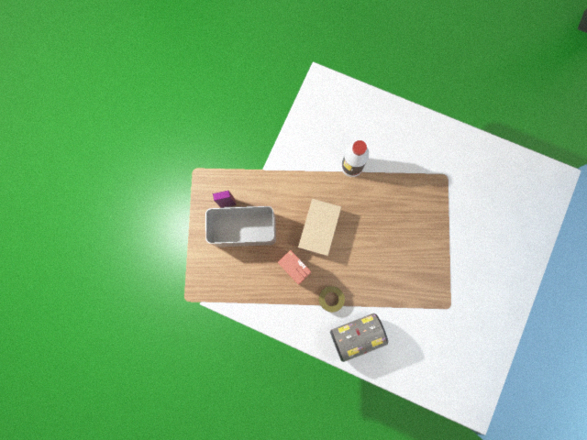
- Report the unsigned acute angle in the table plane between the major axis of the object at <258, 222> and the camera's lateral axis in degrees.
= 2
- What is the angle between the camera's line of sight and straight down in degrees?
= 9
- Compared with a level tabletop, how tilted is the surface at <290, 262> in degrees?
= 0
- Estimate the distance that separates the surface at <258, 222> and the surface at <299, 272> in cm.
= 17.8
